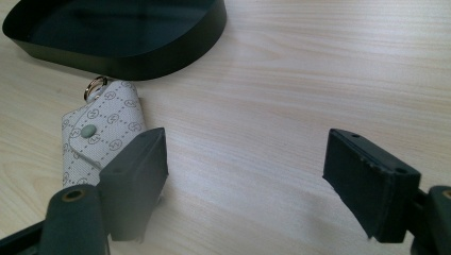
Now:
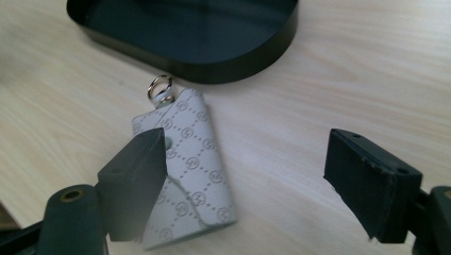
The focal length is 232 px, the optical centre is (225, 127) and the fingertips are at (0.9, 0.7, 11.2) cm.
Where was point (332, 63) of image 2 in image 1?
[257, 47]
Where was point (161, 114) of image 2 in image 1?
[88, 106]
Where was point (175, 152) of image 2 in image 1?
[99, 137]
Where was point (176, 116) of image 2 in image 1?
[102, 105]
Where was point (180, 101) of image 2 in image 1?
[108, 91]
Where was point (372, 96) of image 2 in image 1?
[294, 69]
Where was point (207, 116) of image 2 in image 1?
[138, 104]
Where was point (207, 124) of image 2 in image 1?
[136, 110]
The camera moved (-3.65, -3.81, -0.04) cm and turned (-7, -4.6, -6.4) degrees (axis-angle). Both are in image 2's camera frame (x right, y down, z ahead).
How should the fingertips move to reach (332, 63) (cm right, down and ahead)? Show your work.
Same point in image 1: (257, 47)
Lens distortion: small
With the camera's turn undone = (257, 47) rotated by (7, 4.6, 6.4) degrees = (289, 18)
Disparity in y = 18 − 63 = -45 px
Pixels from centre = 18 − 127 = -109 px
Depth = (focal length × move down − pixels from centre × move ahead) / disparity = (232 × (-3.81) − (-109) × (-0.04)) / (-45) = (-883.92 − 4.36) / (-45) = -888.28 / (-45) = 19.7 cm
Right of the camera = (x − centre x) × depth / focal length = (332 − 225) × 19.7 / 232 = 9.1 cm
Down from the camera = (y − centre y) × depth / focal length = (63 − 127) × 19.7 / 232 = -5.4 cm
Offset = (right, down, depth) − fingertips = (9.1, -5.4, 19.7) − (0.9, 0.7, 11.2) = (8.2, -6.1, 8.5) cm
Between the fingers? no
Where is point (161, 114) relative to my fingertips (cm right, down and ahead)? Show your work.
Same point in image 1: (88, 106)
Lens distortion: small
With the camera's turn undone = (88, 106) rotated by (7, 4.6, 6.4) degrees = (114, 65)
Disparity in y = 65 − 114 = -49 px
Pixels from centre = 65 − 127 = -62 px
Depth = (focal length × move down − pixels from centre × move ahead) / disparity = (232 × (-3.81) − (-62) × (-0.04)) / (-49) = (-883.92 − 2.48) / (-49) = -886.4 / (-49) = 18.1 cm
Right of the camera = (x − centre x) × depth / focal length = (161 − 225) × 18.1 / 232 = -5.0 cm
Down from the camera = (y − centre y) × depth / focal length = (114 − 127) × 18.1 / 232 = -1.0 cm
Offset = (right, down, depth) − fingertips = (-5.0, -1.0, 18.1) − (0.9, 0.7, 11.2) = (-5.9, -1.7, 6.9) cm
Between the fingers? no
